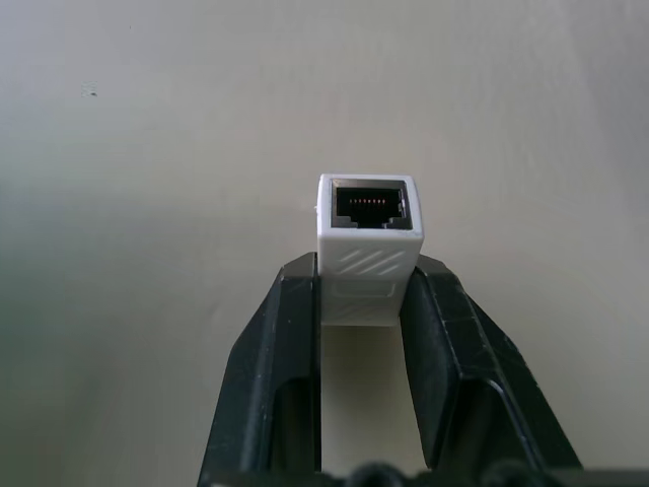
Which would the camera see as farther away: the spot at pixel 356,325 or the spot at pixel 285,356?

The spot at pixel 356,325.

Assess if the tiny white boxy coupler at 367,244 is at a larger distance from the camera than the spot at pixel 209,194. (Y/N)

N.

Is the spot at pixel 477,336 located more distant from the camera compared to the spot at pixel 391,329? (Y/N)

N.

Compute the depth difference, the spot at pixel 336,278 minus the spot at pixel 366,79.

-5.6 centimetres.

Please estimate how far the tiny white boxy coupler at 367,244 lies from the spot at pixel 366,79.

8.6 centimetres.

